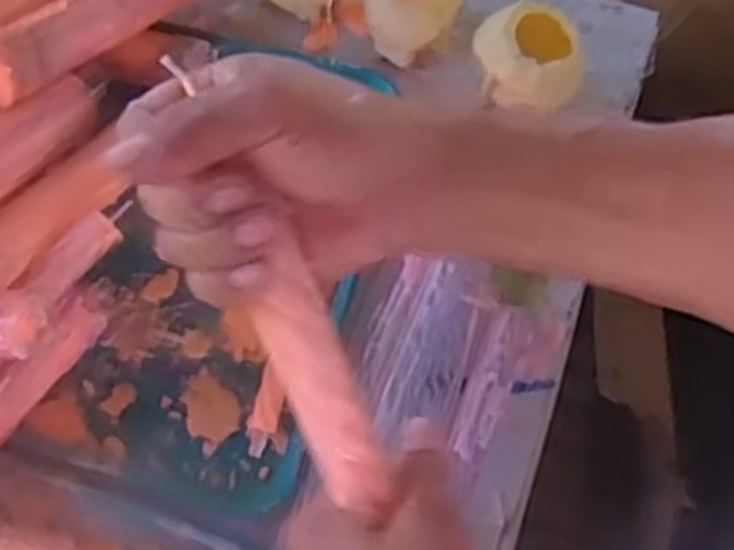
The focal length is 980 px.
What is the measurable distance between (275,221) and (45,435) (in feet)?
1.331

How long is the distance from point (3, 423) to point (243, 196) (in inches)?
15.05

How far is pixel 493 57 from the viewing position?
2.358ft

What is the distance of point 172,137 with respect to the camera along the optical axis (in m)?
0.335

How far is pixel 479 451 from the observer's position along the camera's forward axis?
67.4cm

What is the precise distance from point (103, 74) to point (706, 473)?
0.981 m

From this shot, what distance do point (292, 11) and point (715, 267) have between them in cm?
48.3

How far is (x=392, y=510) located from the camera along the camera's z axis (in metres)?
0.412

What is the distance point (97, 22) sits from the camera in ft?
2.270

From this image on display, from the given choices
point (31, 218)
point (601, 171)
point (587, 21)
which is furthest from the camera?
point (587, 21)

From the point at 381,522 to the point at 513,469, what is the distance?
0.296m

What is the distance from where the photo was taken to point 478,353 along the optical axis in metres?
0.701

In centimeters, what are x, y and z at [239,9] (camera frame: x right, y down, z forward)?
(-10.6, -22.1, 80.0)

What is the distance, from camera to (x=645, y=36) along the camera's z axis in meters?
0.804

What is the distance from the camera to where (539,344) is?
71.7cm

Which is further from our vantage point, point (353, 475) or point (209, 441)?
point (209, 441)

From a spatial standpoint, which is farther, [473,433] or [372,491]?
[473,433]

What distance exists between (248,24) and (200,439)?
33.9 centimetres

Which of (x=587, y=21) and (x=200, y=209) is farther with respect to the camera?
(x=587, y=21)

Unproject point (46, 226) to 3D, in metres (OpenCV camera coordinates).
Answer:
(-0.225, -0.034, 0.670)

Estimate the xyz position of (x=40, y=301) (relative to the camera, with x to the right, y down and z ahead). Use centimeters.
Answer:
(-20.8, 1.7, 61.1)

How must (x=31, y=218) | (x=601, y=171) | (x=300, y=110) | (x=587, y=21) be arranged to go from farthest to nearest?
(x=587, y=21), (x=31, y=218), (x=601, y=171), (x=300, y=110)

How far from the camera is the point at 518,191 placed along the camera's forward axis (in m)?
0.381
